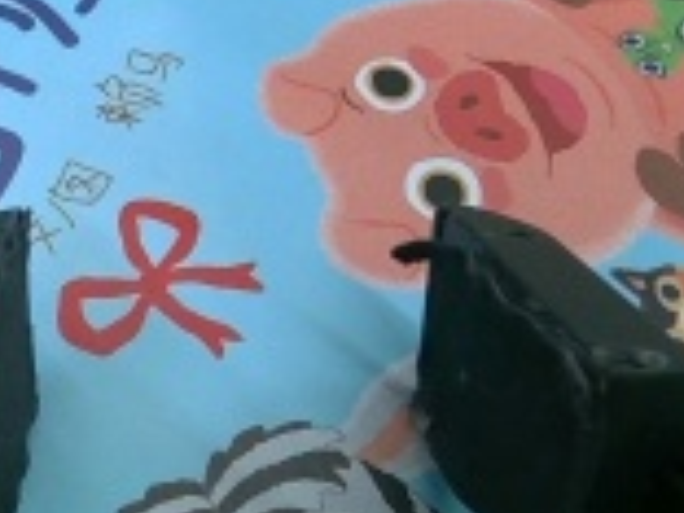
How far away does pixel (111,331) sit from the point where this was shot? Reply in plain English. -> I'd estimate 0.112 m.
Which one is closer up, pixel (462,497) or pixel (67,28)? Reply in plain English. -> Pixel (462,497) is the nearer one.
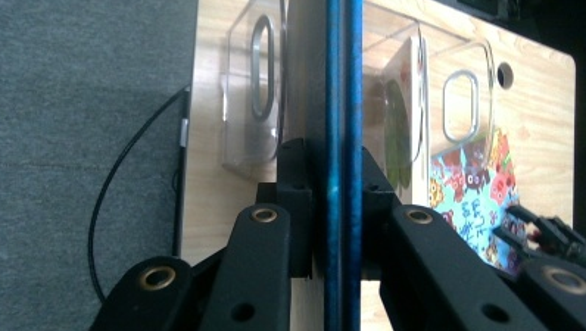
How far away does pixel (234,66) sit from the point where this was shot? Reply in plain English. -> I'd estimate 0.351 m.
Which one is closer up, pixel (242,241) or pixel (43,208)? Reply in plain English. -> Pixel (242,241) is the nearer one.
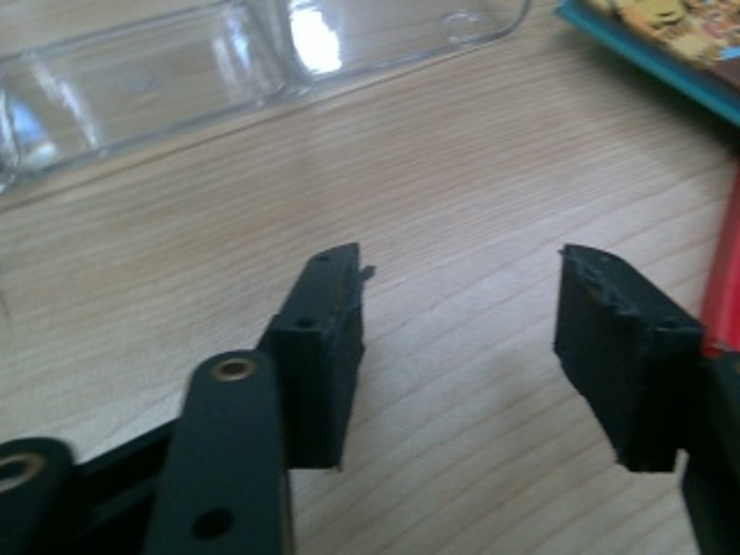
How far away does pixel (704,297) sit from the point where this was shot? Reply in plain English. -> I'd estimate 0.123 m.
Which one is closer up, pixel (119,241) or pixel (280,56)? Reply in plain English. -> Pixel (119,241) is the nearer one.
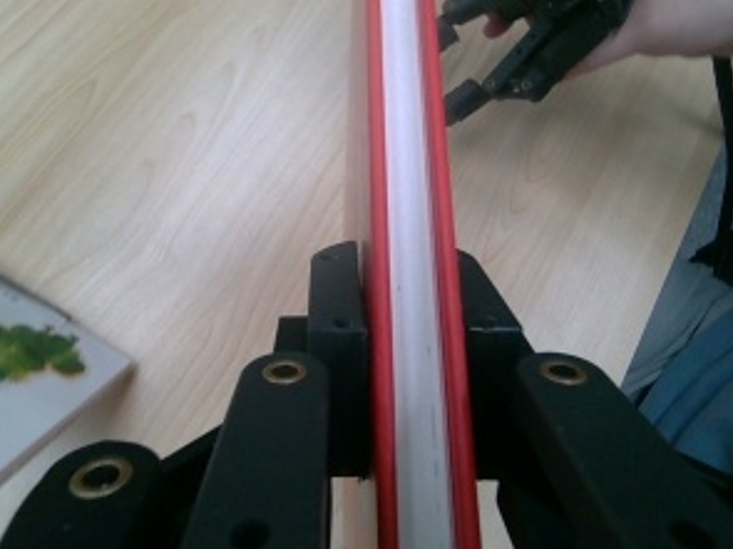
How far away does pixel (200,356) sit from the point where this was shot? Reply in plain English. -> I'd estimate 0.321 m.
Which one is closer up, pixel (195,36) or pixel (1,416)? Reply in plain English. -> Pixel (1,416) is the nearer one.
